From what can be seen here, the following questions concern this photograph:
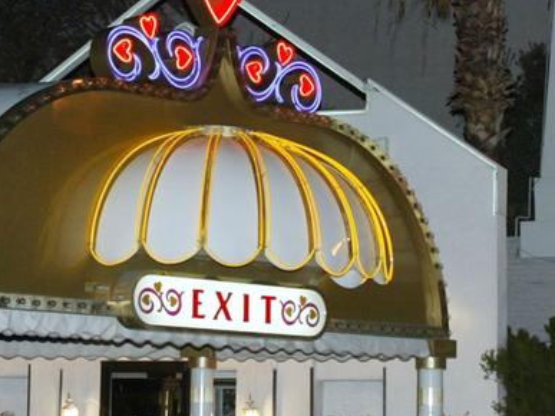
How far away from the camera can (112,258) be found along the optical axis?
51.3 ft

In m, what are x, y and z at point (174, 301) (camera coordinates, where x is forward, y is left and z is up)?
(15.50, 0.87, -0.79)

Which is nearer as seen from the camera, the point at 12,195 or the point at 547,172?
the point at 12,195

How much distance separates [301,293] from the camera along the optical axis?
16652mm

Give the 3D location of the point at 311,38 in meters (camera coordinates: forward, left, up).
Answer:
(41.75, -0.78, 3.85)

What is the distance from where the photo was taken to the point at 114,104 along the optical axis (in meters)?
16.2

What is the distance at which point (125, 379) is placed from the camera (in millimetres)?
23553

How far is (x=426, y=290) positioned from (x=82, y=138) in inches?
176

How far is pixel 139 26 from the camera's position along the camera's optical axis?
54.6 ft

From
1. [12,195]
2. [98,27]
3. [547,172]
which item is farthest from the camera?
[98,27]

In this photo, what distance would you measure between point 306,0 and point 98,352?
2089 cm

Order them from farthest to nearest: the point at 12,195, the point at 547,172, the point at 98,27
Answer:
the point at 98,27
the point at 547,172
the point at 12,195

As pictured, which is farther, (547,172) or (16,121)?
(547,172)

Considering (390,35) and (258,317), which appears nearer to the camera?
(258,317)

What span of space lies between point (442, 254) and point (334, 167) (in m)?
4.45

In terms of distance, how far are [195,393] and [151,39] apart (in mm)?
4030

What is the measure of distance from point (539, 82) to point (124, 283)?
25.7m

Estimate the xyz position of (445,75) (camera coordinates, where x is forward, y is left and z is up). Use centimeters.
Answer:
(4098, -369, 294)

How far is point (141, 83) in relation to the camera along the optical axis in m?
16.2

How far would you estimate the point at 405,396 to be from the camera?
22122 mm

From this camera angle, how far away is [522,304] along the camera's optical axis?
25.2 meters

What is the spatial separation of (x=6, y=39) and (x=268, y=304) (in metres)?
20.4

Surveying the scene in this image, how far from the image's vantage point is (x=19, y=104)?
15.1 metres
